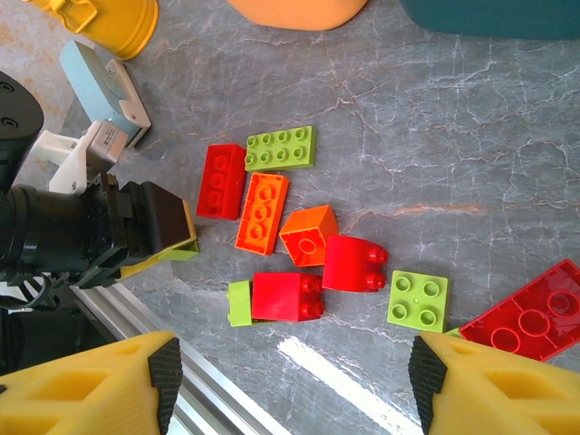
Which of the orange brick at <304, 233> or the square green brick at <418, 301> leaves more empty space between itself and the bottom of the image? the orange brick
If a text caption were centered exactly between the orange brick at <304, 233> and the square green brick at <418, 301>, on which side of the caption would the square green brick at <418, 301> be: right or left? right
